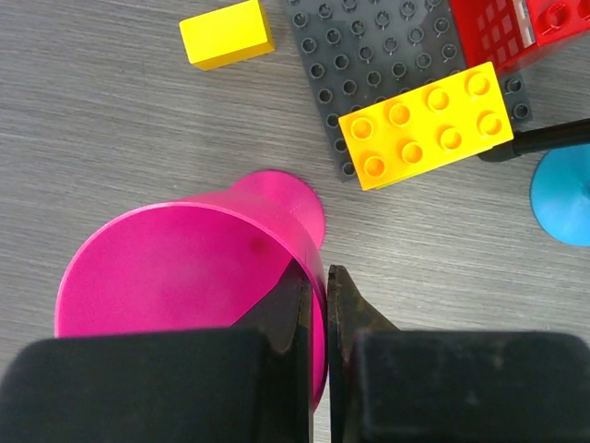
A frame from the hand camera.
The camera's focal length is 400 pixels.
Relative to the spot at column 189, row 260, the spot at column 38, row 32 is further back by 0.123 m.
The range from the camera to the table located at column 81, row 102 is 0.290 m.
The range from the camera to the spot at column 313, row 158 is 0.270 m.
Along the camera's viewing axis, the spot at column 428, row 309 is 0.276 m out.
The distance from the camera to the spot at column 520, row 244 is 0.258 m.
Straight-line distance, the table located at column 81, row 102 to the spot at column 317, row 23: 0.172 m.
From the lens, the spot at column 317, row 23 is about 0.248 m away.
